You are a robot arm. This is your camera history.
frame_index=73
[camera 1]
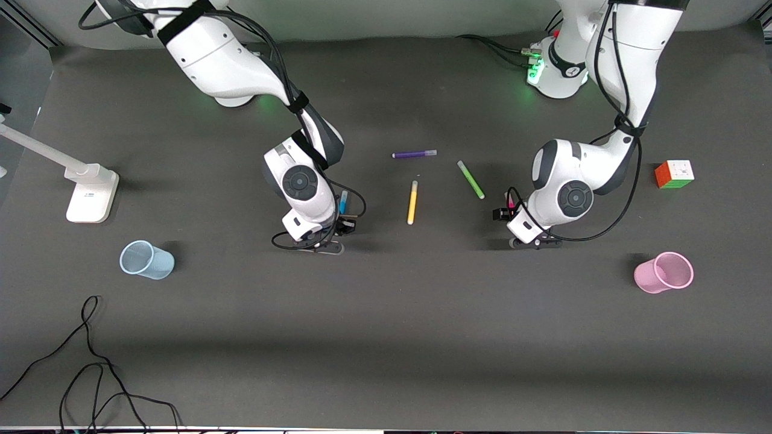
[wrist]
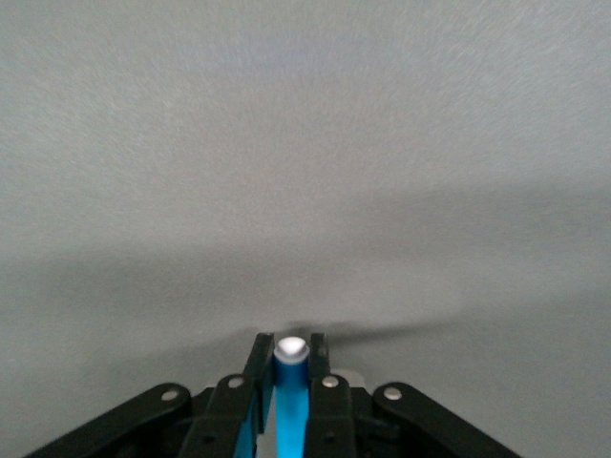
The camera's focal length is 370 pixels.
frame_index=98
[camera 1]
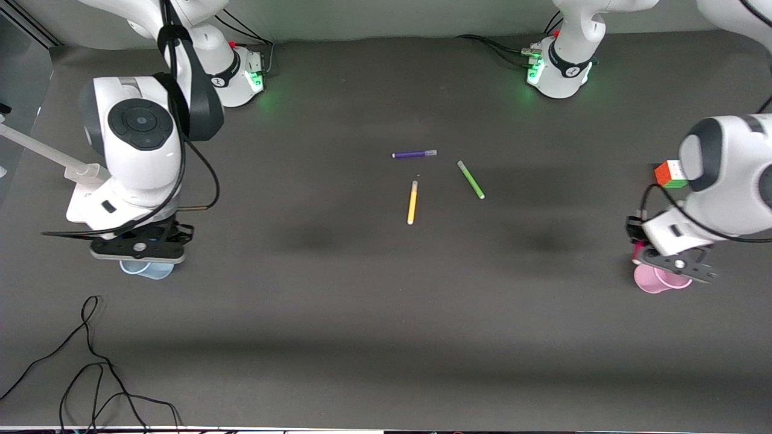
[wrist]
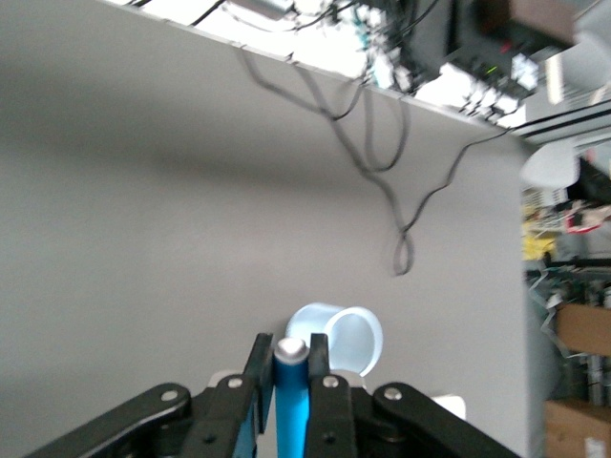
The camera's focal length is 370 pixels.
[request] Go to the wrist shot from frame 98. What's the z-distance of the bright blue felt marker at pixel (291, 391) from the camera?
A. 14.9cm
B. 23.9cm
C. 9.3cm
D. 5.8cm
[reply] A. 14.9cm
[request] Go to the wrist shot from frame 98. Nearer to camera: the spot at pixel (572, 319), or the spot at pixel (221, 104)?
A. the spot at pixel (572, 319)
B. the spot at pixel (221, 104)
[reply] B. the spot at pixel (221, 104)
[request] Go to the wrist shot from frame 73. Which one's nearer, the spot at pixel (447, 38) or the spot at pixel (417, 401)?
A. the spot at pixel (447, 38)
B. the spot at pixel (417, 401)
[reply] B. the spot at pixel (417, 401)
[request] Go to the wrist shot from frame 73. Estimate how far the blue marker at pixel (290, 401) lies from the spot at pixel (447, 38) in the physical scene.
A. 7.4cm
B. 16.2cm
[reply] B. 16.2cm
